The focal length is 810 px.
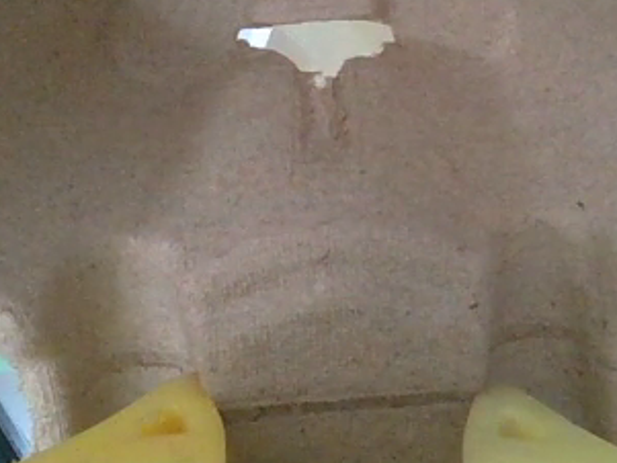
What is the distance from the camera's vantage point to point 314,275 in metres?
0.086

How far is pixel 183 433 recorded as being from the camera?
0.082m

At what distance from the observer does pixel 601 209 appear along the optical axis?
9.2cm

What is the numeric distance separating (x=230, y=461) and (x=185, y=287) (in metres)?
0.020

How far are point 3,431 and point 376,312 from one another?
16.45 inches

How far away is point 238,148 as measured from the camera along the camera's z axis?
9.7 centimetres

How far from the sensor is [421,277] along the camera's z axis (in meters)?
0.087

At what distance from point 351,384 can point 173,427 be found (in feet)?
0.065

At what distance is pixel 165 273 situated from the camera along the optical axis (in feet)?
0.298

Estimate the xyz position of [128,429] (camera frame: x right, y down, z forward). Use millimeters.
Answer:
(-18, 19, 83)

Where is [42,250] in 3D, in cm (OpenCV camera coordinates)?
(-2.9, 0.2, 9.0)

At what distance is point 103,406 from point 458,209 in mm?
48

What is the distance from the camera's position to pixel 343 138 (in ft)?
0.317

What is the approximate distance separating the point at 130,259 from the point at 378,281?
28 mm

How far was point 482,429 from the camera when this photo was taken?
0.083 m

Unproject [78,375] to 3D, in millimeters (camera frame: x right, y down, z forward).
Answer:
(-26, 16, 95)

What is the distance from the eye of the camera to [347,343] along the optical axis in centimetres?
8.9
